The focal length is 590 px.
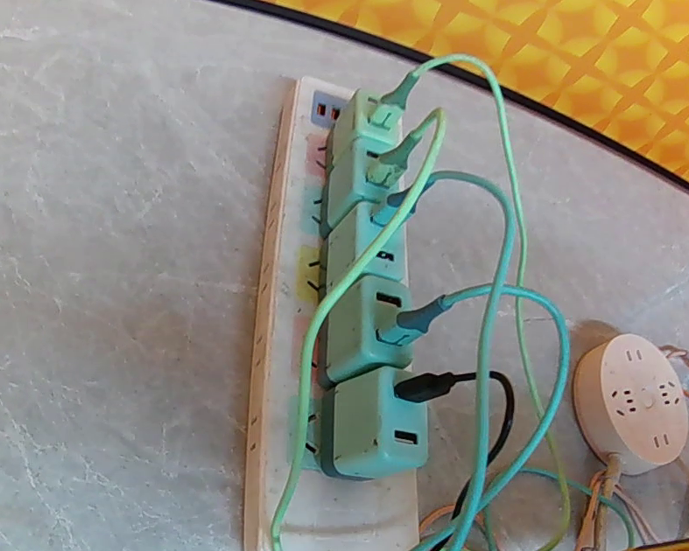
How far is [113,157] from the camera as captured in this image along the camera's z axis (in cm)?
32.5

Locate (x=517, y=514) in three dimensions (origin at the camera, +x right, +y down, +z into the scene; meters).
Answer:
(0.101, 0.141, 0.316)

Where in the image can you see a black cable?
[509,415]

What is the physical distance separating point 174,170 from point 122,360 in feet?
0.40

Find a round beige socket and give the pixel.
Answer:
(631, 408)

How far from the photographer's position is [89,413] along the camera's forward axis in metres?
0.25

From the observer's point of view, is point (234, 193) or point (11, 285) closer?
point (11, 285)

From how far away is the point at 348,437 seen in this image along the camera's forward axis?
0.770 ft

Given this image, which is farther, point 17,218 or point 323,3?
point 323,3

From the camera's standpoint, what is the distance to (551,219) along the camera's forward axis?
464 mm

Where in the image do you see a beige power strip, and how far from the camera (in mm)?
[268, 395], 262 mm

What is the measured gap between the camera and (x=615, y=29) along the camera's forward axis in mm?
478

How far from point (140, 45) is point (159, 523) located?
315mm

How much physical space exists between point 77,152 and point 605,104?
51.1cm

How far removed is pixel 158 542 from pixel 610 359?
30.6 cm

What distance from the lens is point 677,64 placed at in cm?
50.2

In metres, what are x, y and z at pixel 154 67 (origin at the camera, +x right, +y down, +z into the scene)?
(-0.133, -0.145, 0.372)

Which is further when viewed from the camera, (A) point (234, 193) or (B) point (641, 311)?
(B) point (641, 311)

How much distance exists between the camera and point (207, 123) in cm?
36.5

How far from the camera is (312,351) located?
0.865 ft
